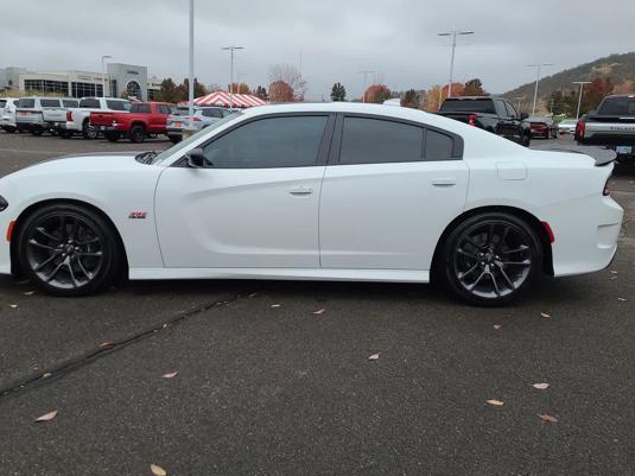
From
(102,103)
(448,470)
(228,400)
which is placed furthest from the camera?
(102,103)

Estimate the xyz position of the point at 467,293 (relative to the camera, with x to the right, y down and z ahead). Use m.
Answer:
(1.17, 0.44, 4.46)

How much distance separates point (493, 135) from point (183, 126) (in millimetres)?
19196

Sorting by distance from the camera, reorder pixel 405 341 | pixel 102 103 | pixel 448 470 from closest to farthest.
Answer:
pixel 448 470
pixel 405 341
pixel 102 103

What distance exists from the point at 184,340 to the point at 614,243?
3396 mm

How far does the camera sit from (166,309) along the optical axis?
13.9 feet

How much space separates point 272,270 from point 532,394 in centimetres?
206

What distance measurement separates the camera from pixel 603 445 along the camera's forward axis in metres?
2.73

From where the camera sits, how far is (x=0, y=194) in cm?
430

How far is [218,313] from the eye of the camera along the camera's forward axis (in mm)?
4186

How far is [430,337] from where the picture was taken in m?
3.89

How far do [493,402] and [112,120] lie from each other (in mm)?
22879

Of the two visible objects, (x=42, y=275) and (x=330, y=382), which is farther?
(x=42, y=275)

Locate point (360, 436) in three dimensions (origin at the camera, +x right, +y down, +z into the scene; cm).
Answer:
(20, 95, 271)

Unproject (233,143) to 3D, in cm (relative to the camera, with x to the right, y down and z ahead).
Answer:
(-67, -75, 440)

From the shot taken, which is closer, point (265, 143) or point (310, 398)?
point (310, 398)

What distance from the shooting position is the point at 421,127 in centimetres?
448

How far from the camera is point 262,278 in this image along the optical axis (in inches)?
174

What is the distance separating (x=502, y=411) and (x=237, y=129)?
278 centimetres

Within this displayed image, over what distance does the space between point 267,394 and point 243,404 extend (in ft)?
0.51

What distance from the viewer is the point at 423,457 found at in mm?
2572

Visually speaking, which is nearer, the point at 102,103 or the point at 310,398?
the point at 310,398

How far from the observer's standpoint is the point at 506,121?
48.5ft
